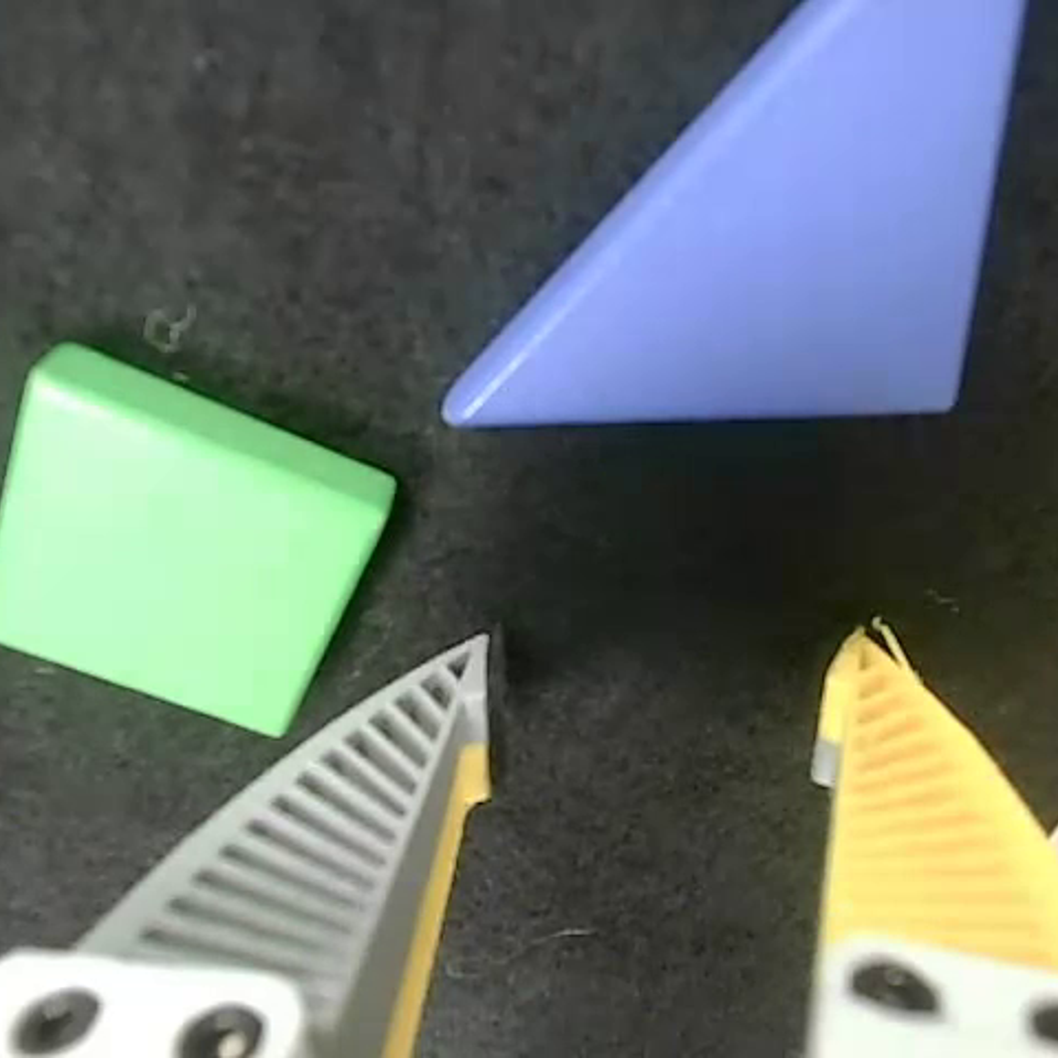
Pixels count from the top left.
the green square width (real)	4 centimeters
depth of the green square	10 centimeters
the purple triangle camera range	9 centimeters
